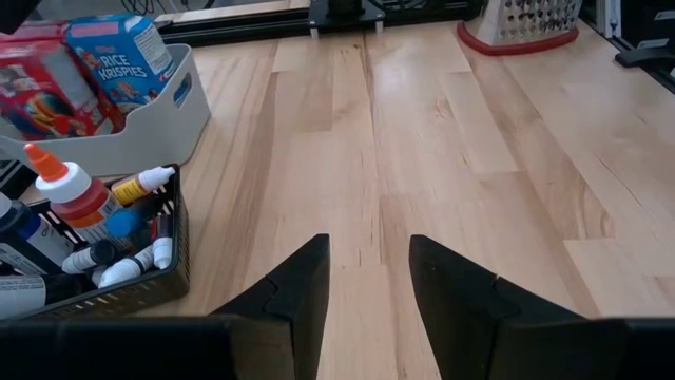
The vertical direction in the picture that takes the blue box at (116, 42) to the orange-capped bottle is down.
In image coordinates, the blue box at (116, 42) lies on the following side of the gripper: left.
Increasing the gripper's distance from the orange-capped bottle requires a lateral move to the right.
